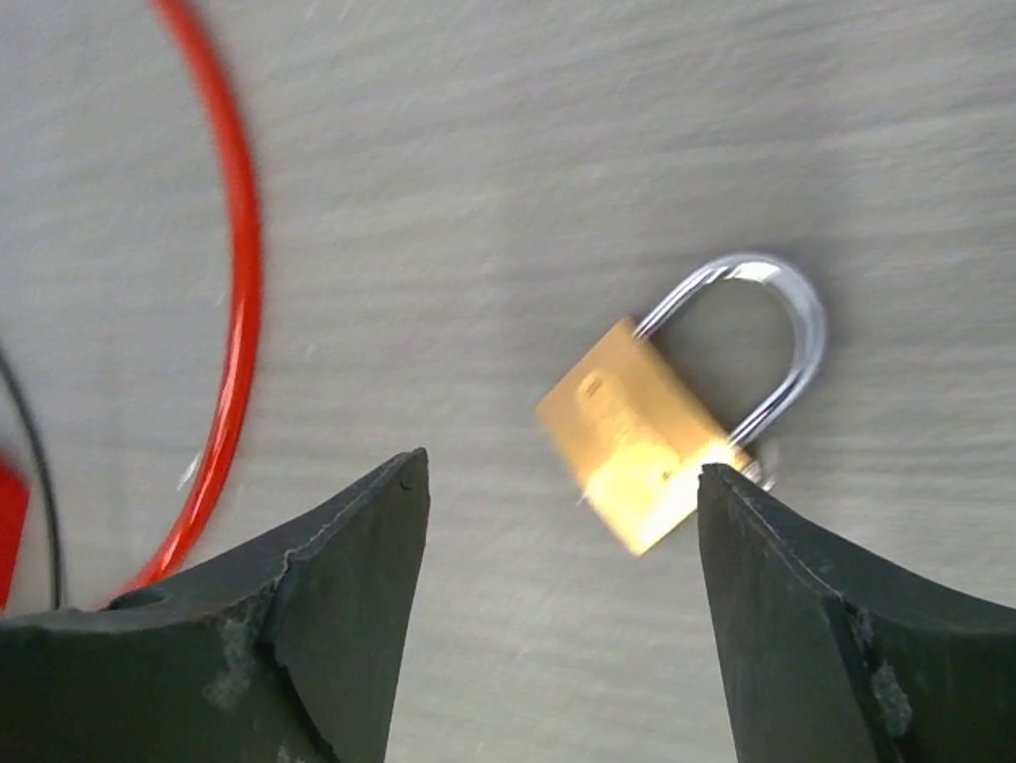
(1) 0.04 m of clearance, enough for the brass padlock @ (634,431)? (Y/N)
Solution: N
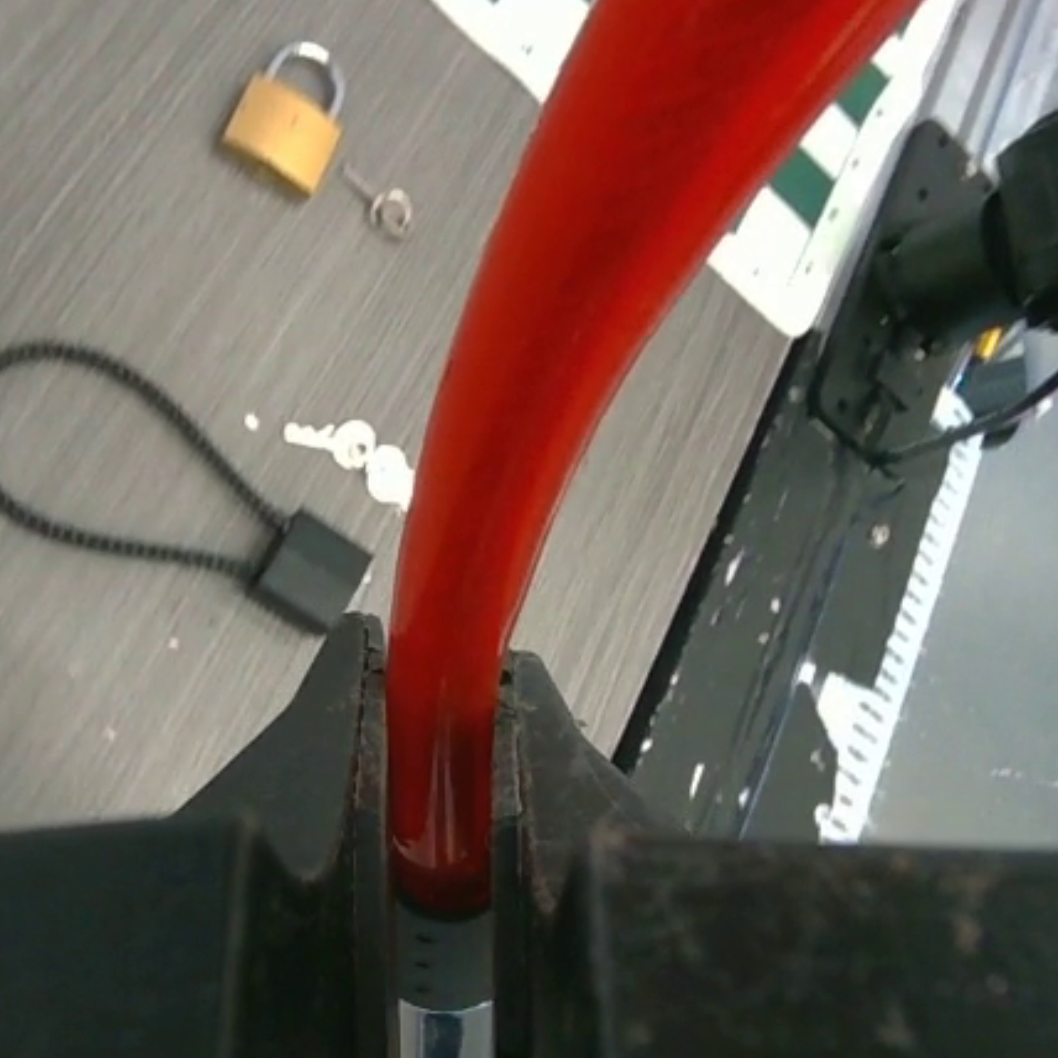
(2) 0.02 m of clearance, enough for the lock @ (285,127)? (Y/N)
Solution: N
